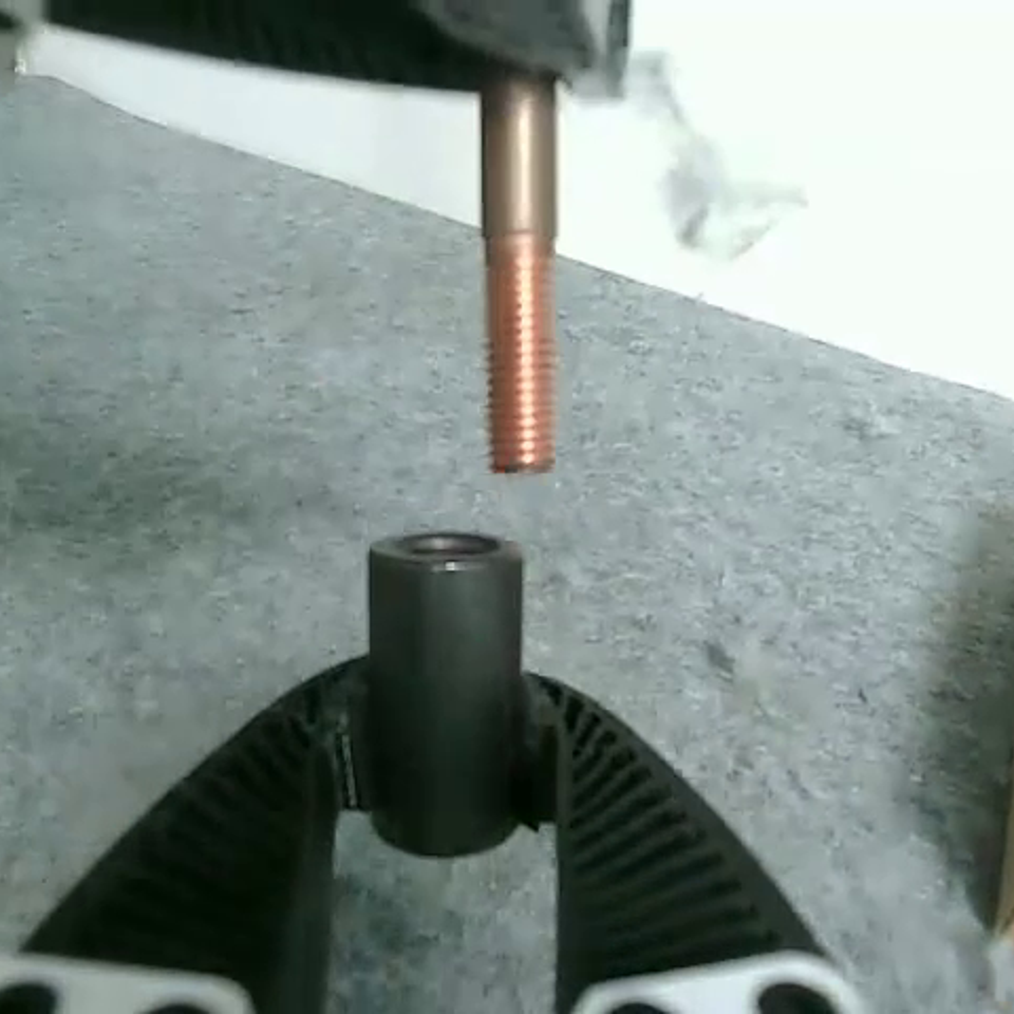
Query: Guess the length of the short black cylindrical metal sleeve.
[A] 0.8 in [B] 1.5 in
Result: [B]
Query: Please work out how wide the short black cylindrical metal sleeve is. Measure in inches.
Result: 0.8 in.
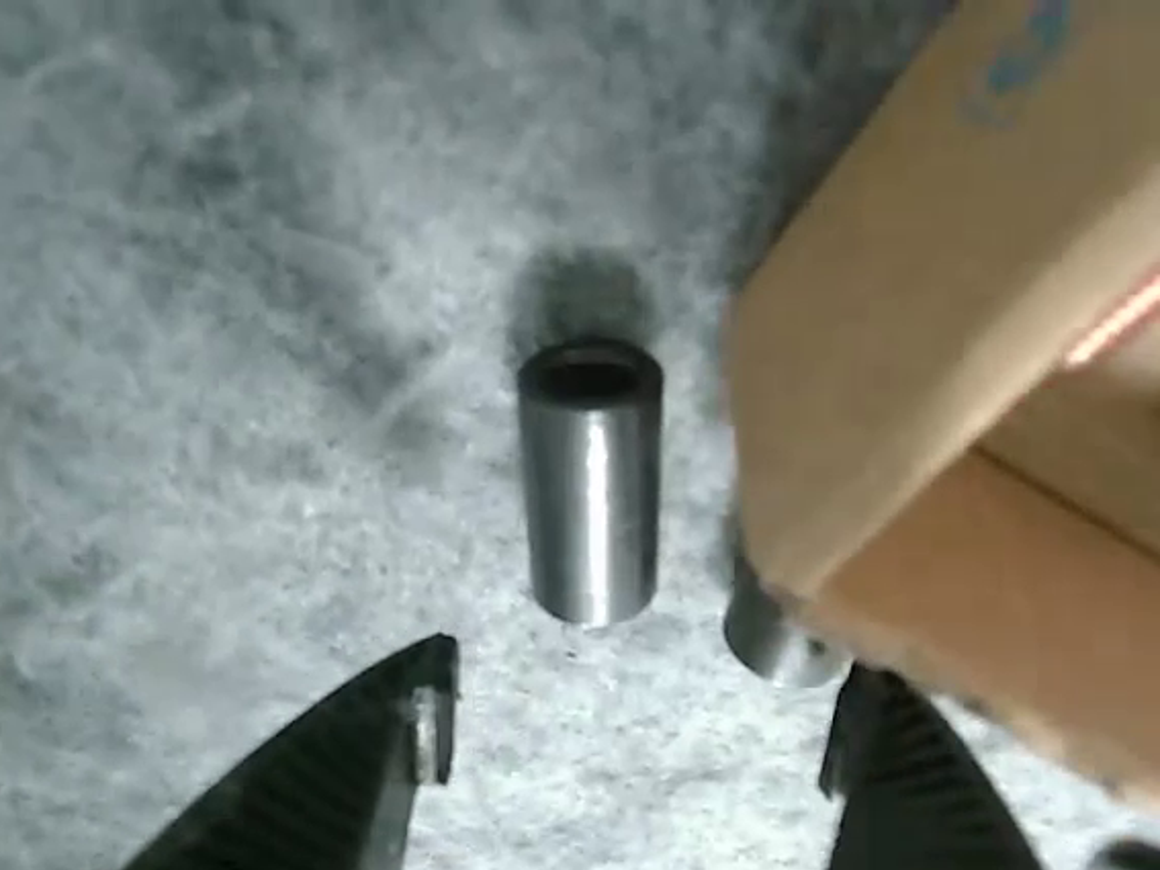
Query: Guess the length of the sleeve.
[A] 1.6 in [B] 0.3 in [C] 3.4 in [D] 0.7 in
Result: [A]
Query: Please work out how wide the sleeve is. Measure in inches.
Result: 0.7 in.
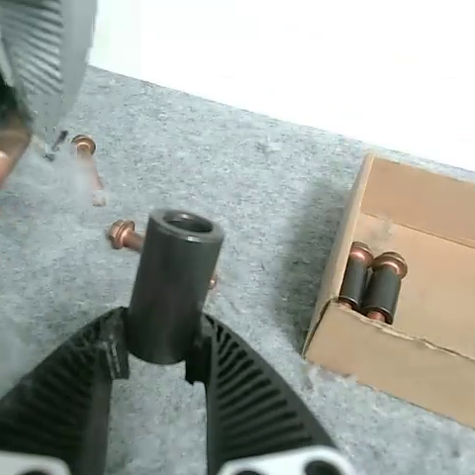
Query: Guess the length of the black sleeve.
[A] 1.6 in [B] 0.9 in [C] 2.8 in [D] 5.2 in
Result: [A]
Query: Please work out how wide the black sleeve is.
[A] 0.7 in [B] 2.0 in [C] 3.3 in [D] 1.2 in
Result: [A]
